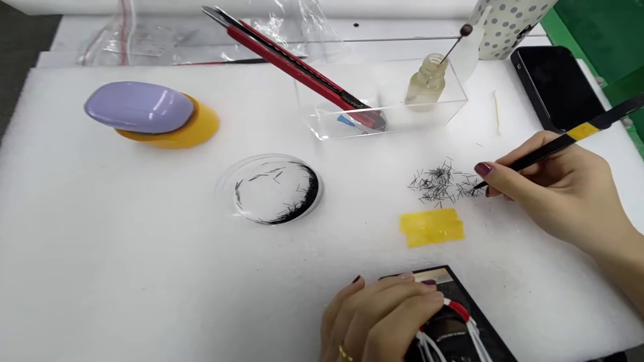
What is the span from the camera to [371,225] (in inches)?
6.62

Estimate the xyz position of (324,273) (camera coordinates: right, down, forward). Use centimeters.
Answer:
(0.4, 9.5, 16.8)

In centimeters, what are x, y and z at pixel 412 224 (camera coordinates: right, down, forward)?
(7.4, 4.9, 15.9)

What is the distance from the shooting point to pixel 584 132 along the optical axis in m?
0.078

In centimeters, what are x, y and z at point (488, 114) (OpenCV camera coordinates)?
(16.7, -9.3, 16.5)

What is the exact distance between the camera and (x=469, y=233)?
5.72 inches

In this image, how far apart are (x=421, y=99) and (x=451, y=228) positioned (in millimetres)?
145

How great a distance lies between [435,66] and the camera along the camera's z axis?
12.0 cm

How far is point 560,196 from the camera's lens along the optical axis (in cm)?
8.4

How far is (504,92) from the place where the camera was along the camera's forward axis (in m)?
0.164

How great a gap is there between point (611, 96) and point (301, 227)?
15.40 inches

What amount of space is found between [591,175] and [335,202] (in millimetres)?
182

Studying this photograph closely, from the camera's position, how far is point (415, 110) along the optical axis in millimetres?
163

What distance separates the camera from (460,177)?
157 mm

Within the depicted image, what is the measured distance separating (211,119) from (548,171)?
292mm

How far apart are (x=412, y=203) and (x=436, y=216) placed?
0.026 metres

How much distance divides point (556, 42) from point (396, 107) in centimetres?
30.7

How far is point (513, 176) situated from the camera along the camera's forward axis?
0.344ft
